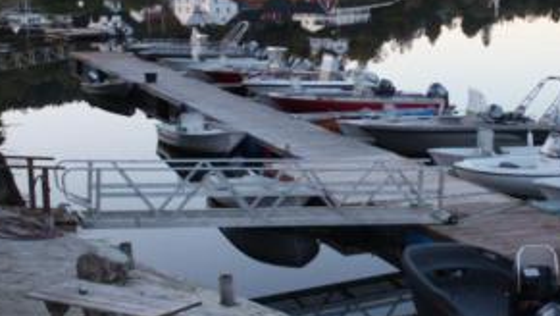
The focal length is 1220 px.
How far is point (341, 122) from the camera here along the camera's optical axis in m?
29.1

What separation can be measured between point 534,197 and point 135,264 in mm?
9081

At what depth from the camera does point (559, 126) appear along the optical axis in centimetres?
2760

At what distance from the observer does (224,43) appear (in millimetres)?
47138

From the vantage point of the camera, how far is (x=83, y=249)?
15.8 m

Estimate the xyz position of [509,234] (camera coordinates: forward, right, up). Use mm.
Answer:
(17913, 3402, -1135)

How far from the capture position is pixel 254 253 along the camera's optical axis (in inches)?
790

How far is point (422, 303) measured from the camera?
15052 mm

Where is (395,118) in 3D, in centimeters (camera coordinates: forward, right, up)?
(2915, 277, 95)

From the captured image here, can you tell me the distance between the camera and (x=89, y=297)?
11040 millimetres

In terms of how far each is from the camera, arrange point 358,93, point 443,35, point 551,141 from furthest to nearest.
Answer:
point 443,35 > point 358,93 > point 551,141

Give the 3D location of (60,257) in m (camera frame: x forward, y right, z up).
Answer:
(15.53, -2.72, -1.23)

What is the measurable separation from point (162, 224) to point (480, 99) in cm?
1282

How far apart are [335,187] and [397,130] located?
23.0 feet

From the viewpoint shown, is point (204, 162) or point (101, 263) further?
point (204, 162)

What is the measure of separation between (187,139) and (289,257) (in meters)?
9.51

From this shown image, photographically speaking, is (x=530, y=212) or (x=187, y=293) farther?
(x=530, y=212)

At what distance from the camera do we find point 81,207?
2045 centimetres

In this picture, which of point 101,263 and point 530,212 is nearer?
point 101,263

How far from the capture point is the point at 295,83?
34.7 metres

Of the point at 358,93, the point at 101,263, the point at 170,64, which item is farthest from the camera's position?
the point at 170,64

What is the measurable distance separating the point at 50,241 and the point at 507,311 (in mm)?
5993

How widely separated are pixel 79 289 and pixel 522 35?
52.9 m
